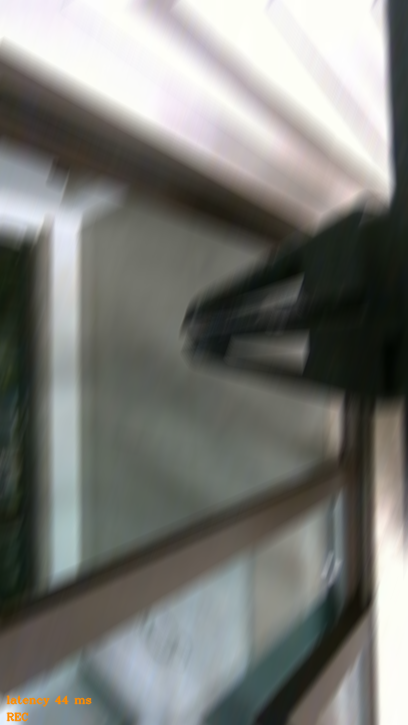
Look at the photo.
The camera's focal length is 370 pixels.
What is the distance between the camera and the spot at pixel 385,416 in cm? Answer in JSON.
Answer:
{"value_cm": 107.8}
